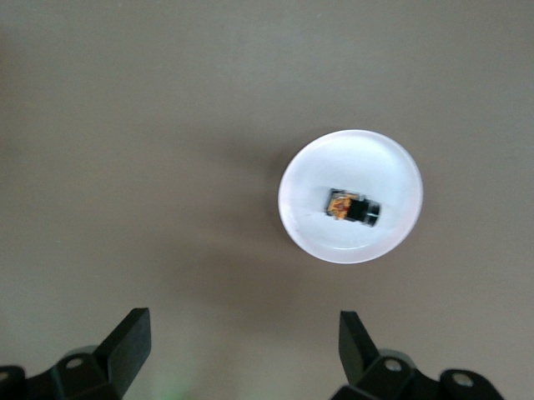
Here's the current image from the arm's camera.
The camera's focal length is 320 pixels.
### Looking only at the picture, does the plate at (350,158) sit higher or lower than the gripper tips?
Higher

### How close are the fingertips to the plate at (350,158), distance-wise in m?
Approximately 0.308 m

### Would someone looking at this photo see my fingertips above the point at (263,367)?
Yes

